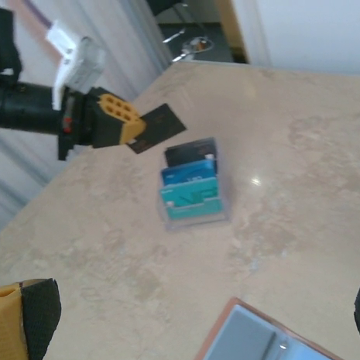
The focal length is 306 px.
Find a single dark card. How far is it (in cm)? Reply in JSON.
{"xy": [157, 126], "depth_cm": 40.5}
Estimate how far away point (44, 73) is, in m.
0.69
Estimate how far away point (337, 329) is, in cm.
32.1
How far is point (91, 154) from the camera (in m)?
0.72
